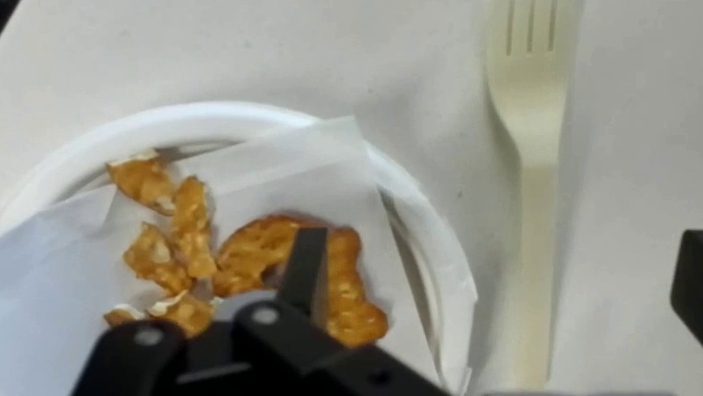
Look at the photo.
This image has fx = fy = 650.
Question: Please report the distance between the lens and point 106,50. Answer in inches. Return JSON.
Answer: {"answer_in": 7.1}

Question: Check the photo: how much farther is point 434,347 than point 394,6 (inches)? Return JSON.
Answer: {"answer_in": 1.1}

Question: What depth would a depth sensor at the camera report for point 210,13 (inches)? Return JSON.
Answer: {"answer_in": 7.0}

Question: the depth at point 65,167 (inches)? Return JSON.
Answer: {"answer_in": 6.9}

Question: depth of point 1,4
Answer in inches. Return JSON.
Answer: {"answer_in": 39.2}

